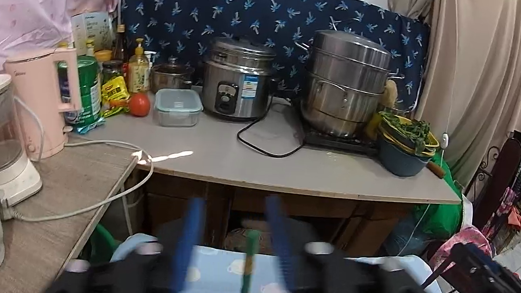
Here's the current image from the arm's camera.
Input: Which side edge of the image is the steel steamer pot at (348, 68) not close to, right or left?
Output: left
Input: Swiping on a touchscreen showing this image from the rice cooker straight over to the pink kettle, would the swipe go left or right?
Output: left
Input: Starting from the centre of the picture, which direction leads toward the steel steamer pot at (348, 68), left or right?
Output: right
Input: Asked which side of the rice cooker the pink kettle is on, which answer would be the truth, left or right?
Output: left
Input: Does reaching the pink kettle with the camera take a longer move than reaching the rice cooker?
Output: no
